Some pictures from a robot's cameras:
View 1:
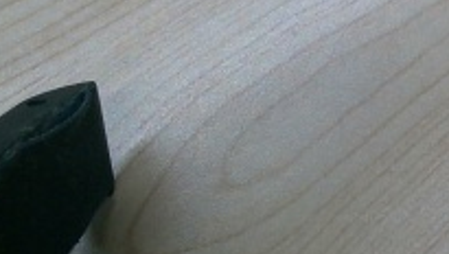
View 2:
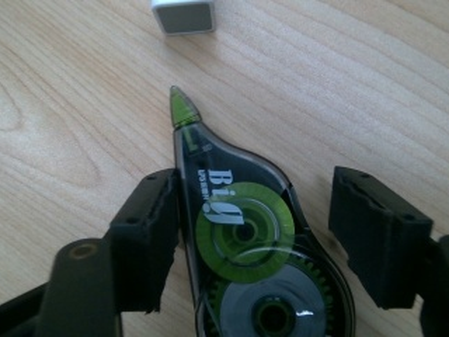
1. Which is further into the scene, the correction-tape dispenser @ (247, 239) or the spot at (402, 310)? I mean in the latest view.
spot at (402, 310)
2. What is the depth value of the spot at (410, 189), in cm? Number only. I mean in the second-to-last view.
9.0
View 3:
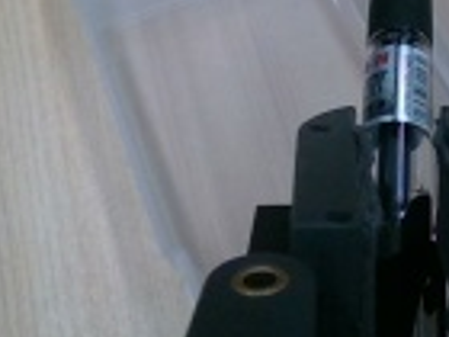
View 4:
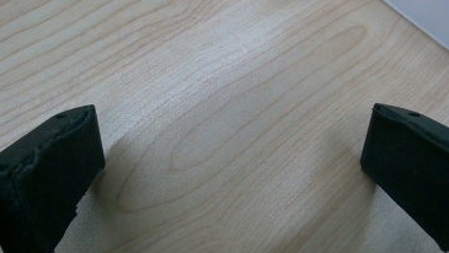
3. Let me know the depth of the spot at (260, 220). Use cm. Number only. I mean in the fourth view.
8.8
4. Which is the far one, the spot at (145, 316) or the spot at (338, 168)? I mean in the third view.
spot at (145, 316)
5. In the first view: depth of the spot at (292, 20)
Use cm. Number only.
10.7
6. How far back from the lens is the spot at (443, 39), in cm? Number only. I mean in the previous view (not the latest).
17.8
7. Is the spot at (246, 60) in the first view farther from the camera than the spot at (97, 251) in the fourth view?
Yep.
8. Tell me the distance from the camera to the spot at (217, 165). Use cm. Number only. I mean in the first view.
9.8
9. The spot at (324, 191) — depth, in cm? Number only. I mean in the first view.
9.2
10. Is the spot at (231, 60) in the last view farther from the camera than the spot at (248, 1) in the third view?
Nope.
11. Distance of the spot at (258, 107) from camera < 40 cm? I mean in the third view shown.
Yep.
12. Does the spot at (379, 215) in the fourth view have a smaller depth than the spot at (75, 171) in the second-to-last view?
Yep.
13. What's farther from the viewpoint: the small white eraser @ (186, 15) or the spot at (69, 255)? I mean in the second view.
small white eraser @ (186, 15)
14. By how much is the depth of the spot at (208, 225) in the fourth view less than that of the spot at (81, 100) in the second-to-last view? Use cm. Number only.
9.9
